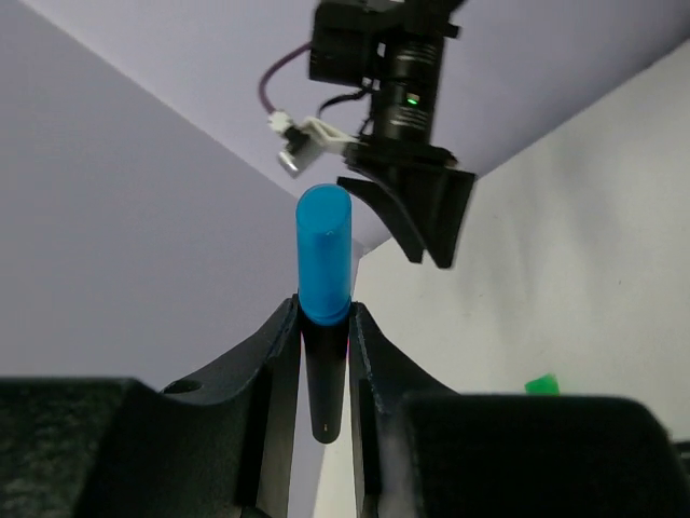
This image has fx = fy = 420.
Along the viewing direction, how far away is the spot at pixel 525,288? (in m) Digits only. 0.564
Which lies at the greater depth: the spot at pixel 395,187 or the spot at pixel 509,209? spot at pixel 509,209
From the camera, how far is the spot at pixel 60,80? (in m) Digits only. 0.707
How far apart, point to point, are the spot at pixel 509,209 and the spot at pixel 596,60? (in m) Digits only. 0.266
From where this photo was taken, how far away is the spot at pixel 596,60? (in m) Digits only. 0.653
how far between the spot at pixel 60,80 and the spot at pixel 395,187
(in m) Digits only. 0.687
Give me the depth of the spot at pixel 681,263. (in m) Digits only. 0.423
I want to know how far the spot at pixel 681,263 is from the spot at pixel 433,406. (in m) Digits only. 0.514
